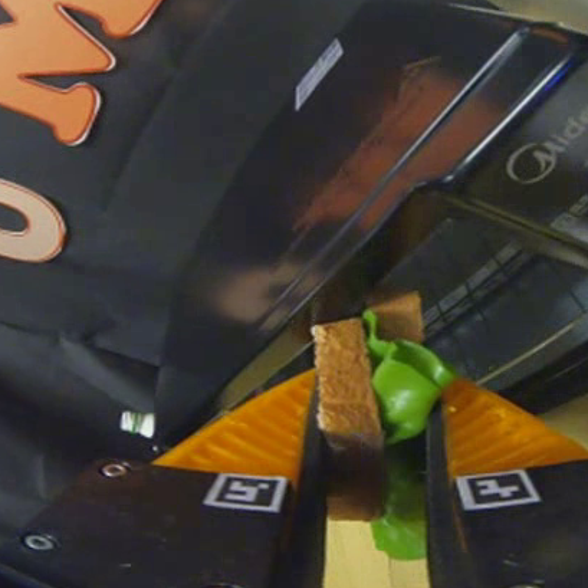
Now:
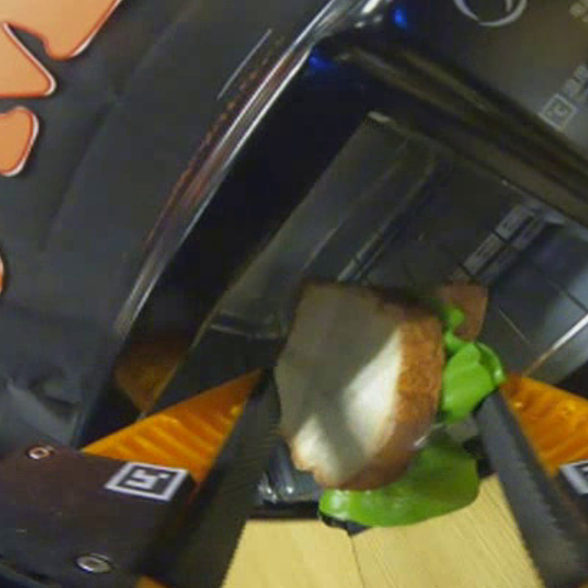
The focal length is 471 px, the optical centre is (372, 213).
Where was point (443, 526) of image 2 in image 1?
hidden
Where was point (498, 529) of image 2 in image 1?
hidden
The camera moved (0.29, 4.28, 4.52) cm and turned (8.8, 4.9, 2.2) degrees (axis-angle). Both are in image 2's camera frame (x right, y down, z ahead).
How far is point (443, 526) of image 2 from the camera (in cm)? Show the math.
Match in image 1: hidden, so can't triangulate
Estimated depth ≈ 23.5 cm
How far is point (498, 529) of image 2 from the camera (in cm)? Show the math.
Match in image 1: hidden, so can't triangulate
Estimated depth ≈ 20.3 cm
